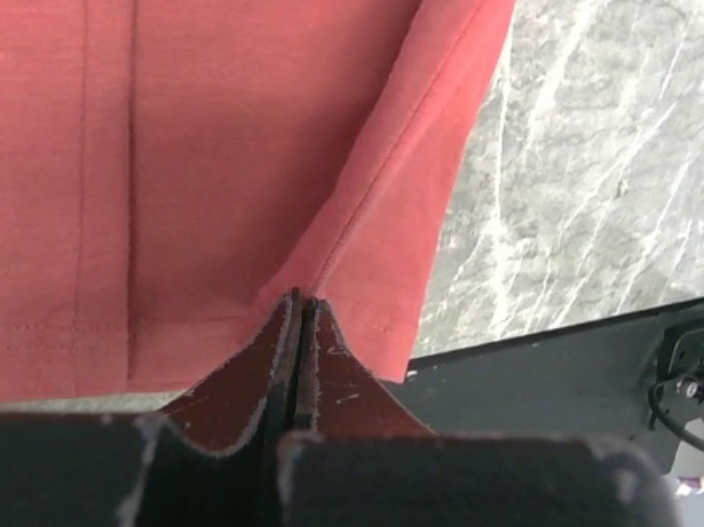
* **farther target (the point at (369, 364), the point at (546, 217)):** point at (546, 217)
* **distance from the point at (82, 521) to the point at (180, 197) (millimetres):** 175
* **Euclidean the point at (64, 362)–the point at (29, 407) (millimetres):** 18
